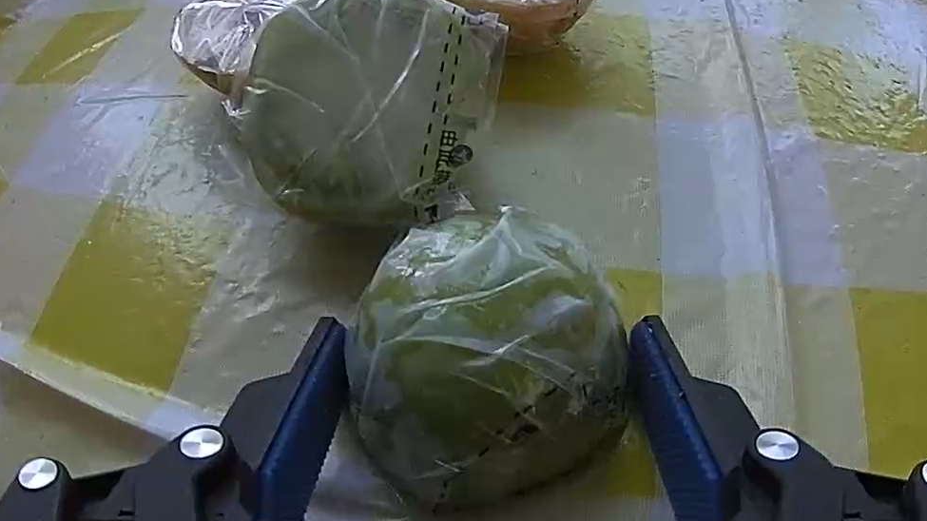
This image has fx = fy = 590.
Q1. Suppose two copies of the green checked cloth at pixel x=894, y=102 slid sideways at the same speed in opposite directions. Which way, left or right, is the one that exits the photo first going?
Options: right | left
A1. right

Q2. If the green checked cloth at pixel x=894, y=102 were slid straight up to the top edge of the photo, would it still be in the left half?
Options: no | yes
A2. no

